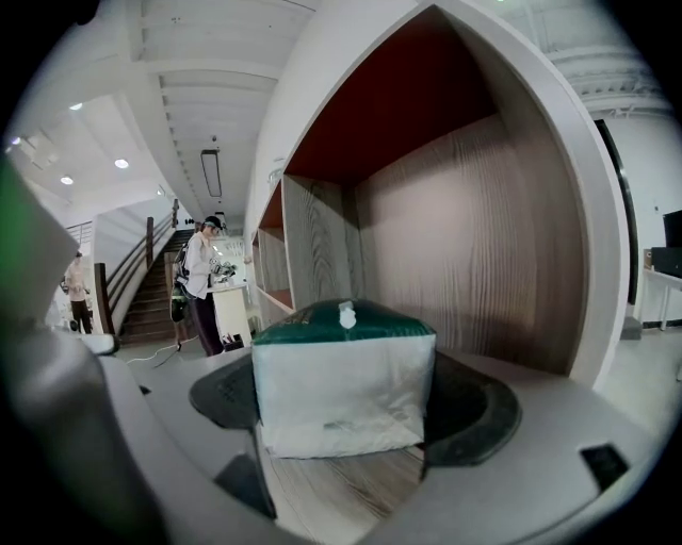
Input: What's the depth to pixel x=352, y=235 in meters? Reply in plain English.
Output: Its depth is about 0.265 meters.
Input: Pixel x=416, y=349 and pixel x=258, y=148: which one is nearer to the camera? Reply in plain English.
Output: I'd say pixel x=416, y=349.
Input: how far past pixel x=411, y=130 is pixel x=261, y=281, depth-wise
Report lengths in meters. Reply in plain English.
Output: About 0.587 meters further away.
